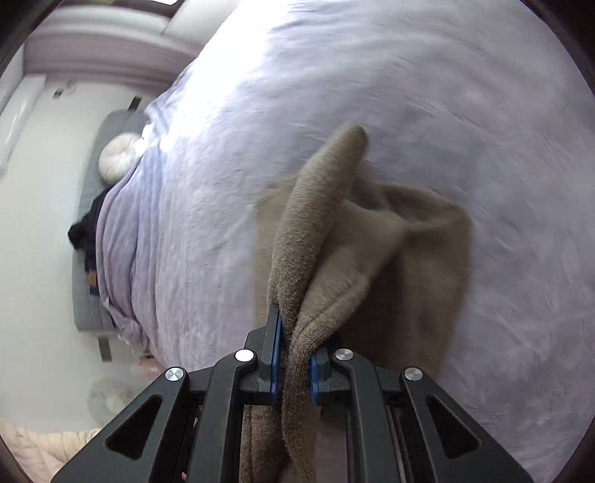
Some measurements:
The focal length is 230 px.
depth order the lavender bedspread at column 446, row 93 vs the round cream pleated cushion at column 117, row 158 - farther: the round cream pleated cushion
sensor-to-point at column 327, row 345 distance: 0.084m
the lavender bedspread at column 446, row 93 → the round cream pleated cushion at column 117, row 158 length: 1.679m
the point at column 380, row 67 depth value: 0.181m
Euclidean the point at column 327, row 345–the point at column 380, row 67: 0.280m
the point at column 296, row 111 → the point at column 358, row 389 length: 0.329m
